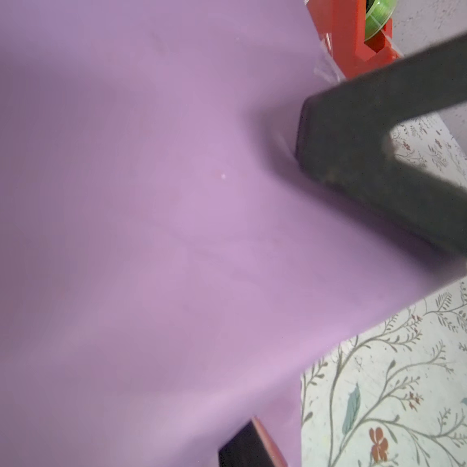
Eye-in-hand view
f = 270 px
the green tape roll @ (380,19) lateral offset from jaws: 17.3 centimetres right.
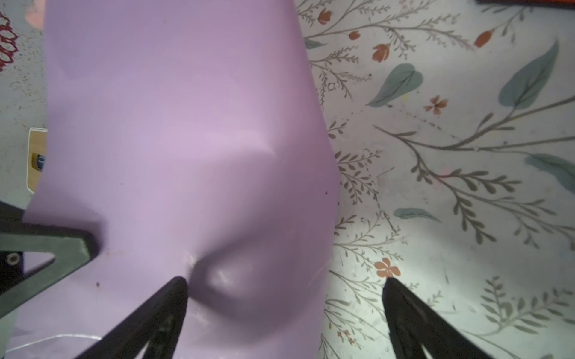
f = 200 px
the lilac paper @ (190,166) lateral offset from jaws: 4.3 centimetres left.
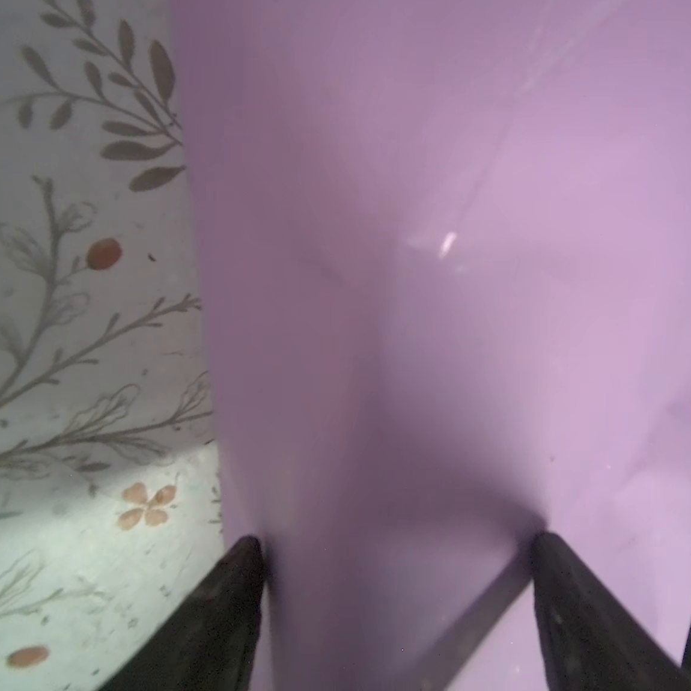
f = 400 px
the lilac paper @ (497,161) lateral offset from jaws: 1.5 centimetres right.
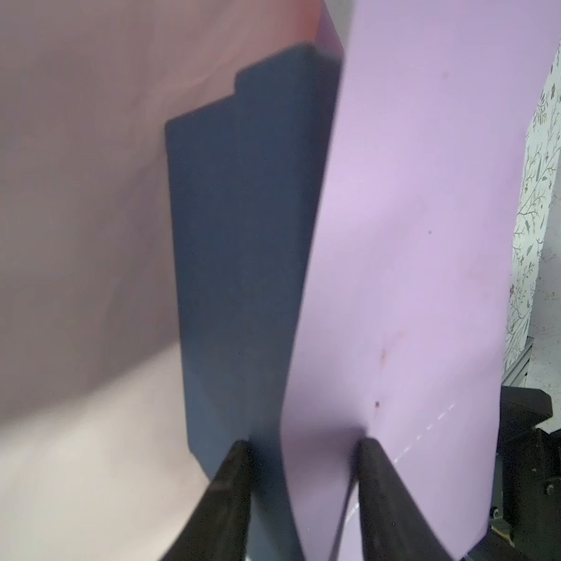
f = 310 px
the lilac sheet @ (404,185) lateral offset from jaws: 2.2 centimetres right.
